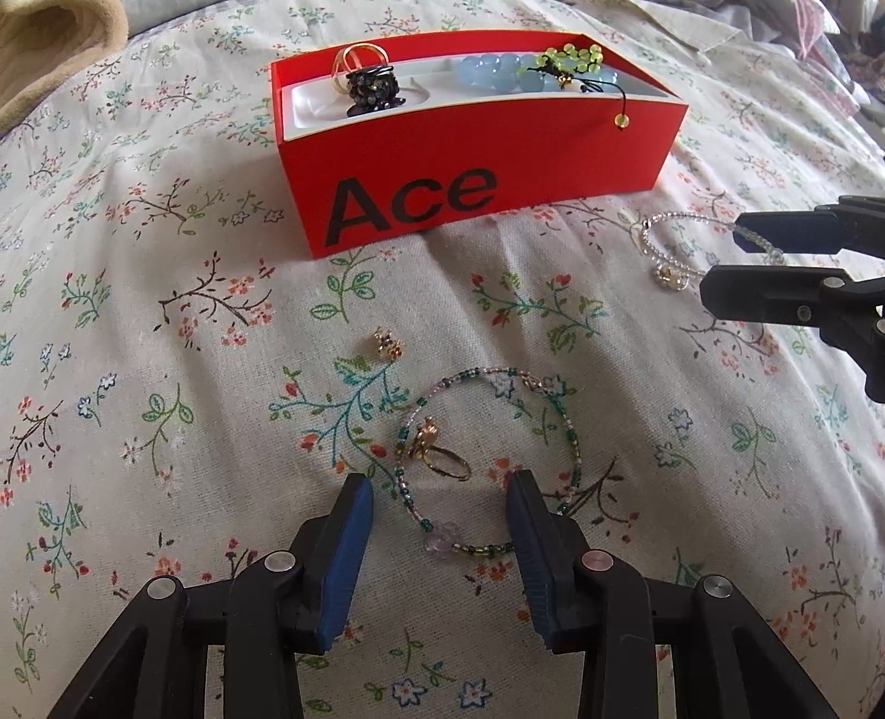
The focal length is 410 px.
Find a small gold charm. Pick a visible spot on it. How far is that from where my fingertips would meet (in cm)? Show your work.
Where the fingertips would meet: at (443, 478), depth ≈ 13.1 cm
Small gold charm: at (388, 345), depth ≈ 14.0 cm
Ahead = object depth - fingertip depth = 14.0 - 13.1 = 0.9 cm
Right of the fingertips ≈ -1.9 cm
Down from the fingertips ≈ -4.4 cm
Distance = √(ahead² + right² + down²) = √(0.9² + (-1.9)² + (-4.4)²) = 4.9 cm
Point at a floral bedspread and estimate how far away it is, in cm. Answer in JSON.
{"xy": [194, 385], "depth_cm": 12.9}
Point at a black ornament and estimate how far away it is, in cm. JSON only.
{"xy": [373, 86], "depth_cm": 13.1}
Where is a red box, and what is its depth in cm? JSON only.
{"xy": [388, 173], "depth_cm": 13.2}
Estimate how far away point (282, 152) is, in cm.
10.9
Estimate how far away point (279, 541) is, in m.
0.109
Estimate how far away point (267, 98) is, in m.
0.230
